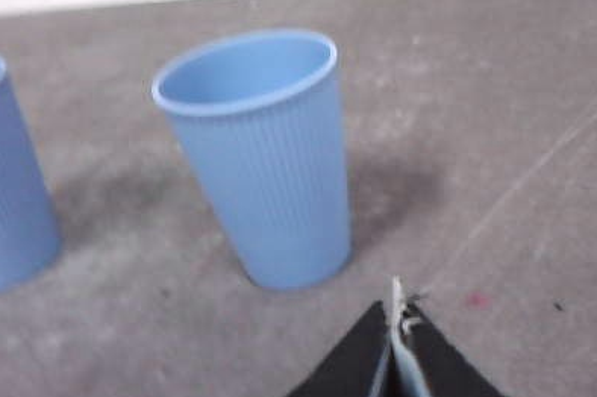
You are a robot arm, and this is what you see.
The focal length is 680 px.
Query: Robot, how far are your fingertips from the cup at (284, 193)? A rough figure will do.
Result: about 17 cm
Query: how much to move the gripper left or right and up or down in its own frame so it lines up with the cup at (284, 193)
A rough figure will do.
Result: 5 cm left, 4 cm down
